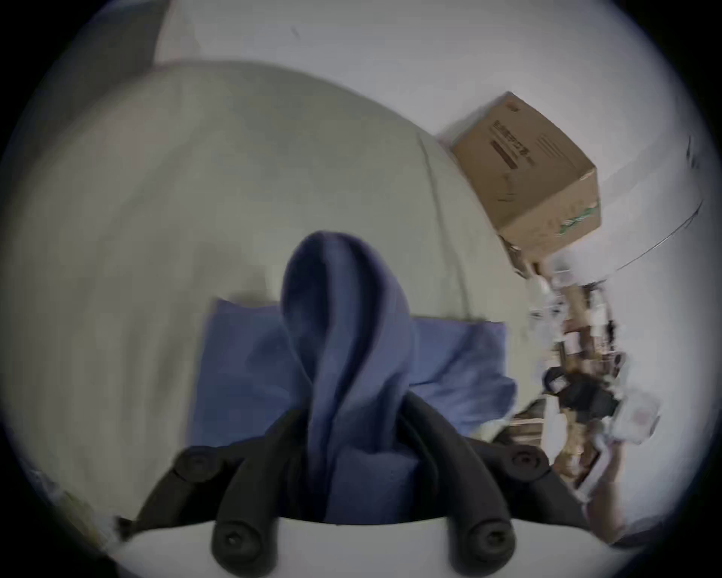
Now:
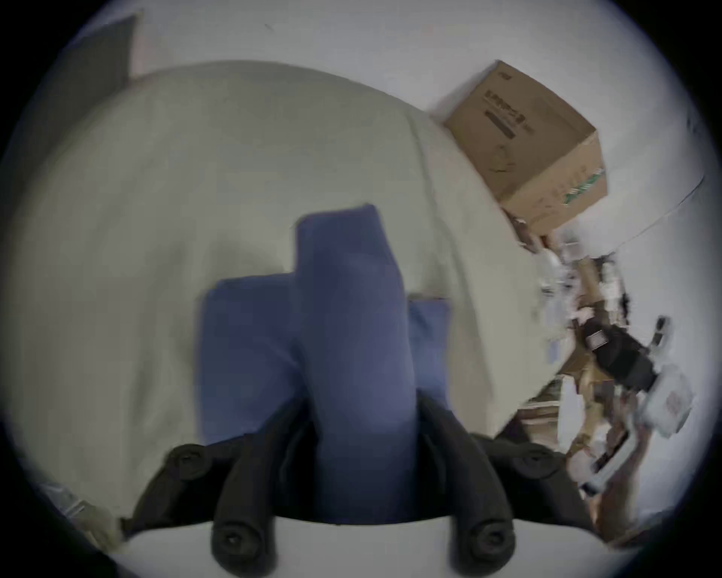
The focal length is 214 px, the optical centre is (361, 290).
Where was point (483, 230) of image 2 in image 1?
[483, 256]
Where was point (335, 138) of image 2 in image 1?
[360, 159]
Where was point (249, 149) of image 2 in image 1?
[284, 160]
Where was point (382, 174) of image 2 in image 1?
[401, 199]
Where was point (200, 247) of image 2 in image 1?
[241, 252]
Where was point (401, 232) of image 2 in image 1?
[417, 256]
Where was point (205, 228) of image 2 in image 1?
[245, 233]
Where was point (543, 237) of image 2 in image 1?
[535, 264]
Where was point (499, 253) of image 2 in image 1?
[496, 278]
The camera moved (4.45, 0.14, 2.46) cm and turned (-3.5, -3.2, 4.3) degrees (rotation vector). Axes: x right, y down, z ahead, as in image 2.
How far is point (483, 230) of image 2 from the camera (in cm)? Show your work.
In image 1: (483, 256)
Lens distortion: too large to triangulate
Depth by eye: about 44.5 cm
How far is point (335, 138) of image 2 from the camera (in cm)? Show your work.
In image 1: (360, 159)
Lens distortion: too large to triangulate
Depth by eye: about 31.8 cm
